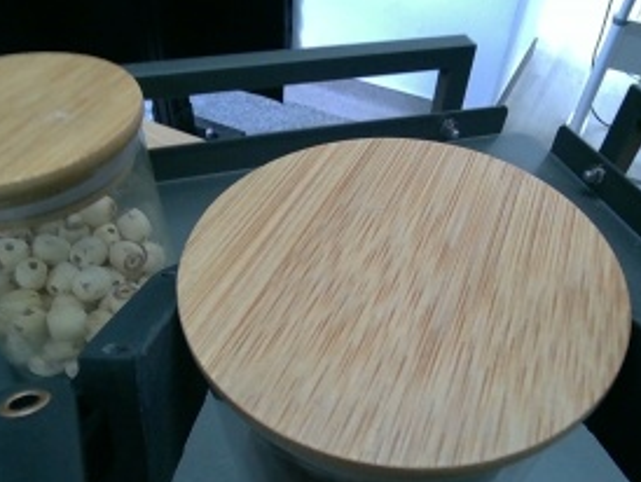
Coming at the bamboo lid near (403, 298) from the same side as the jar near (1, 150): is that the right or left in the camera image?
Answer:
left
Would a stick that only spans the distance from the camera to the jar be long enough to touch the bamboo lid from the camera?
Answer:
yes
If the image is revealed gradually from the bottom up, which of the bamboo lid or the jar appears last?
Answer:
the jar
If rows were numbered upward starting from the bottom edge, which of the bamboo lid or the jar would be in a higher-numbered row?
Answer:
the jar
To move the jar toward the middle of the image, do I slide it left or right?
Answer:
right
